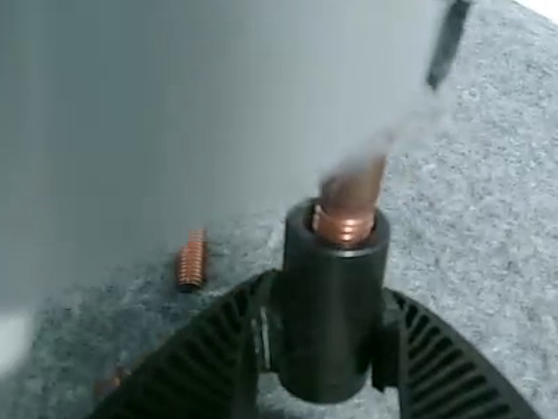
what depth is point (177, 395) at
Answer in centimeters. ~9.4cm.
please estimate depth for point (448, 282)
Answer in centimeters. ~24.3cm.
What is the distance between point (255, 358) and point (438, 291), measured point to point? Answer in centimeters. ~14.3cm.
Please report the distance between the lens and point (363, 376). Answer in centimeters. ~12.0cm.
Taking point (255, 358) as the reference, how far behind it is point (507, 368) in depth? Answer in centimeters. ~11.0cm.
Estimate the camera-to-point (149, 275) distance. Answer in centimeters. ~22.5cm.
